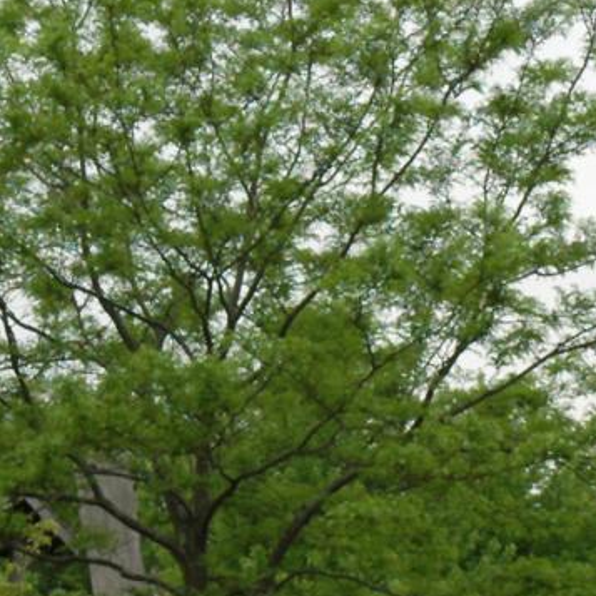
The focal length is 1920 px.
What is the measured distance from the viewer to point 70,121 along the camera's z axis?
1667 cm

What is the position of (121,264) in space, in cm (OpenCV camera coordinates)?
(-159, -30, 1722)

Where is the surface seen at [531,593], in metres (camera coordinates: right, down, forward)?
(1.96, 2.49, 16.27)

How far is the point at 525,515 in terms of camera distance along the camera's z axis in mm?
15994

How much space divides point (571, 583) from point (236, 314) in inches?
152

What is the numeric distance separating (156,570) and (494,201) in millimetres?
8370

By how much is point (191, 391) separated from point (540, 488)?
3.33 meters

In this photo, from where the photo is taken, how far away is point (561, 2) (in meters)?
17.5

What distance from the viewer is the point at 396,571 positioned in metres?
16.9

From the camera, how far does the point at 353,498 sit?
1629cm

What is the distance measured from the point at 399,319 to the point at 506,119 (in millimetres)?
2611

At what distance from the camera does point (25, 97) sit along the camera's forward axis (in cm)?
1716

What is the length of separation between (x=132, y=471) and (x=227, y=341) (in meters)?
1.55

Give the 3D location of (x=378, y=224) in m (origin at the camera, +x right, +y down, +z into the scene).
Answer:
(0.71, -0.66, 17.24)

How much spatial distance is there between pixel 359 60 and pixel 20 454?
16.0ft

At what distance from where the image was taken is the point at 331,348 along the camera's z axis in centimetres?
1552

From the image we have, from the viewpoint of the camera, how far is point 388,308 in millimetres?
15824

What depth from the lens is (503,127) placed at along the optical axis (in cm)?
1742
